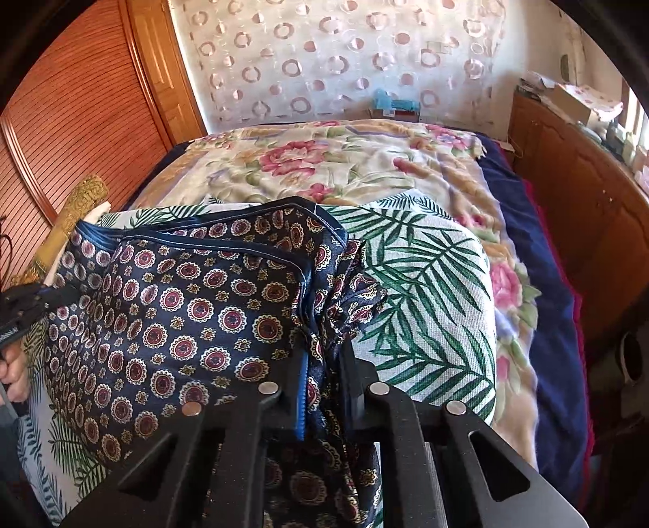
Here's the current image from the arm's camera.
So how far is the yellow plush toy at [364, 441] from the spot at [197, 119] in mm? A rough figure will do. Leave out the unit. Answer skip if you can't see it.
skip
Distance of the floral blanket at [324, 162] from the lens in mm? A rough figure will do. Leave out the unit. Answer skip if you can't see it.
838
